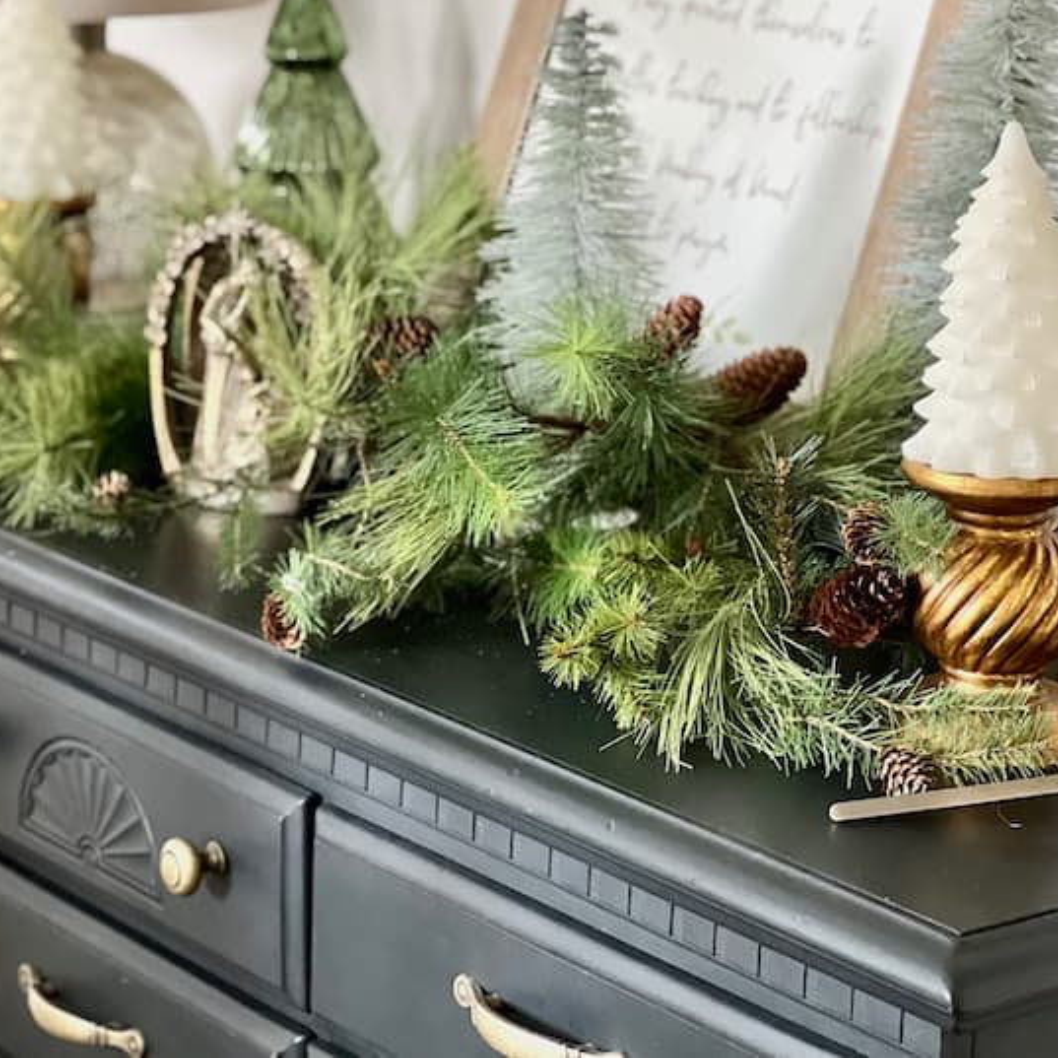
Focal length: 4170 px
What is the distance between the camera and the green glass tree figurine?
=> 2.28 meters
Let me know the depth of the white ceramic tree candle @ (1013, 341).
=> 1.68 meters
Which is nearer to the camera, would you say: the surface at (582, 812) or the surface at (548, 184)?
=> The surface at (582, 812)
